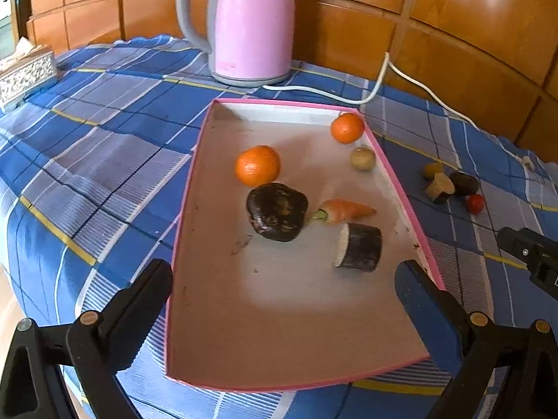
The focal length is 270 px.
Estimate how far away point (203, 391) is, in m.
0.13
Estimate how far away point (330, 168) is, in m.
0.28
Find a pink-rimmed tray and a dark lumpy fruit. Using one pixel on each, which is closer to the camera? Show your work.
Pink-rimmed tray: pixel (262, 315), depth: about 16.3 cm
Dark lumpy fruit: pixel (276, 209), depth: about 19.8 cm
Compare the depths: 16.3 < 19.8
Answer: pink-rimmed tray
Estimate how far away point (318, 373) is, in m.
0.14
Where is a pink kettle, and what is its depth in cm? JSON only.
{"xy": [250, 19], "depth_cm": 33.6}
